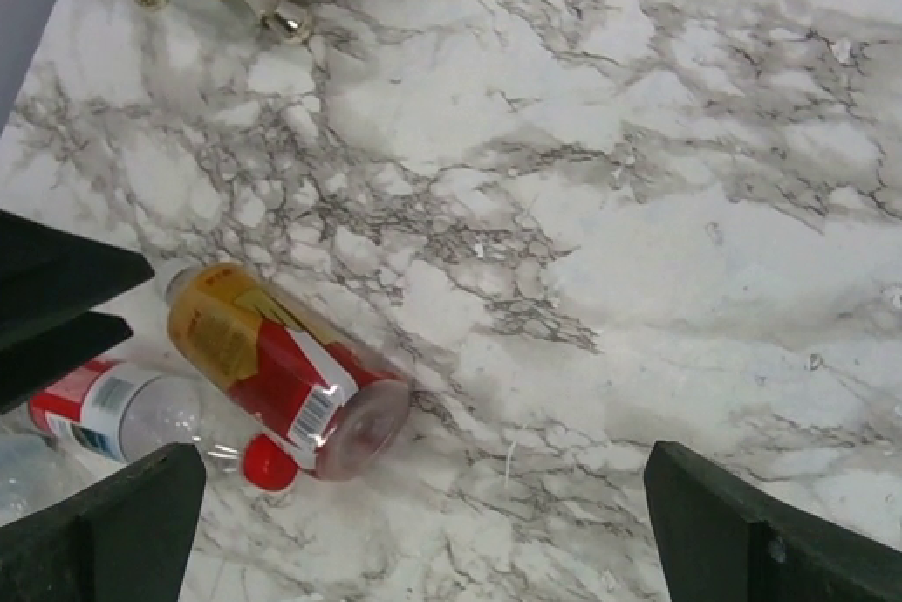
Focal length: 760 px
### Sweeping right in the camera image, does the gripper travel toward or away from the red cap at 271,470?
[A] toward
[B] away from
[B] away from

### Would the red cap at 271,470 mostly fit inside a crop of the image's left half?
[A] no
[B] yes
[B] yes

